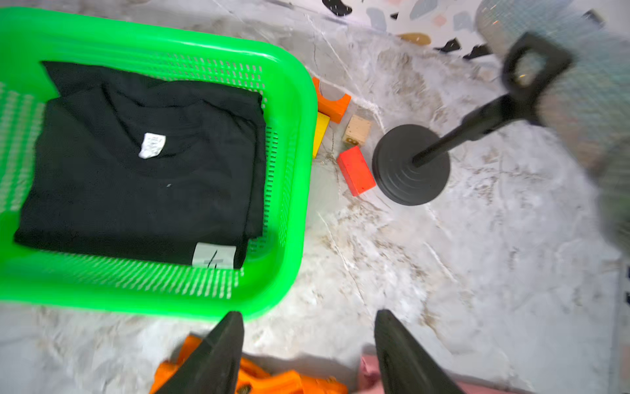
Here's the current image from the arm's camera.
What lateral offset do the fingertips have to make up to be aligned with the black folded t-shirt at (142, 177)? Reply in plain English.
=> The left/right gap between the gripper fingers and the black folded t-shirt at (142, 177) measures 21.4 cm to the left.
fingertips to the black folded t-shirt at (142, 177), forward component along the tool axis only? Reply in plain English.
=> In the gripper's forward direction, the gap from the tips to the black folded t-shirt at (142, 177) measures 19.5 cm.
